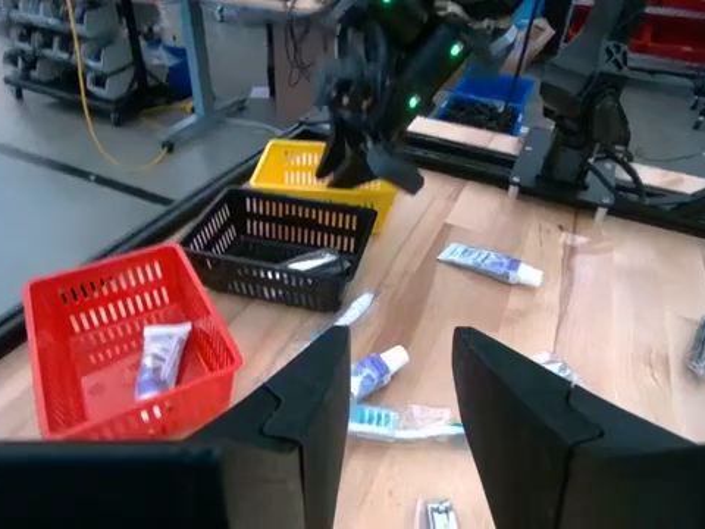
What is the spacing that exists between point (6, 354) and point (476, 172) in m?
0.536

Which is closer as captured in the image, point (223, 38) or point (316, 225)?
point (316, 225)

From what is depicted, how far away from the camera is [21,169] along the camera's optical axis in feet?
7.612

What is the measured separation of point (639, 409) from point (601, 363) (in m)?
0.046

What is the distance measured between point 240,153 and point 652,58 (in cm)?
344.6

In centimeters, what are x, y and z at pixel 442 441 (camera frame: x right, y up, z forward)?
(6.2, -12.1, 32.3)

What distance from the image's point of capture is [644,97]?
365.4 cm

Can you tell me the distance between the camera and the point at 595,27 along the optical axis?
0.497m

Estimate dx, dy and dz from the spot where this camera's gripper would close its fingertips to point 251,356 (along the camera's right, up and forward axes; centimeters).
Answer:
(-9.1, -5.2, 26.6)

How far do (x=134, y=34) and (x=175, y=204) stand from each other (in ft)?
8.813

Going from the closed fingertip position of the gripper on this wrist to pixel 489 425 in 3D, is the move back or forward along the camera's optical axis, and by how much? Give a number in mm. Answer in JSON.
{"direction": "back", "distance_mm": 27}

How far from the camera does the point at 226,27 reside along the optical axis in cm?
426.9

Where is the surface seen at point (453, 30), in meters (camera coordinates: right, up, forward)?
(0.087, 0.203, 0.410)

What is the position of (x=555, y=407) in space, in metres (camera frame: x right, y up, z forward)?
(0.029, -0.020, 0.066)

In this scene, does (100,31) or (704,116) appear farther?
(704,116)

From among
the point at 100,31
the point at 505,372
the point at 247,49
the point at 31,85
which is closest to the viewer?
the point at 505,372

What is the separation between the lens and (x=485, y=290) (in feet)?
1.486

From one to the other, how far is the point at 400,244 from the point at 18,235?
1.965 metres

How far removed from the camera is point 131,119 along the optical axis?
2.838 metres

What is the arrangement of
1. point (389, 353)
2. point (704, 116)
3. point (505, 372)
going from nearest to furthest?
point (505, 372)
point (389, 353)
point (704, 116)

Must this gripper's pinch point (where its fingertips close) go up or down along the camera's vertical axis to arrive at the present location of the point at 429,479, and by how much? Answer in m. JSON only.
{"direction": "down", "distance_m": 0.118}

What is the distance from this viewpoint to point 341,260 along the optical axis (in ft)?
1.508

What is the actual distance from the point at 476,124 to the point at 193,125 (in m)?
1.601

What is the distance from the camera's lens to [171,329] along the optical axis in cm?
36.9

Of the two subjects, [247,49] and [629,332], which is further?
[247,49]

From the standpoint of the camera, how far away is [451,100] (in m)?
2.823

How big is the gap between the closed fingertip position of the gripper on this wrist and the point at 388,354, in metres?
0.253
